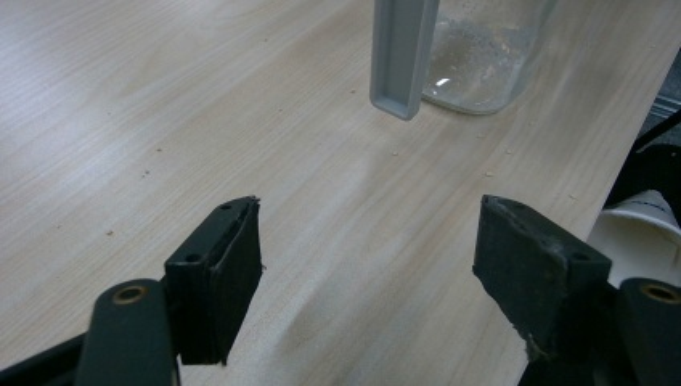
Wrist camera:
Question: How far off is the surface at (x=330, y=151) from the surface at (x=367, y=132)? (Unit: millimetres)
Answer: 22

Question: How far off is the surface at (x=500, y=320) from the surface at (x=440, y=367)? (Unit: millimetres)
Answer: 28

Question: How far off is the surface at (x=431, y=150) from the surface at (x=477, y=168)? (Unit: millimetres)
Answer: 23

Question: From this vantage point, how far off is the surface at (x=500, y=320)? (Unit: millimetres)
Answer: 126

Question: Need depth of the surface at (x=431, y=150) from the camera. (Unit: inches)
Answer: 6.7

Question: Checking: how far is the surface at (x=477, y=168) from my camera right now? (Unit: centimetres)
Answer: 16.2

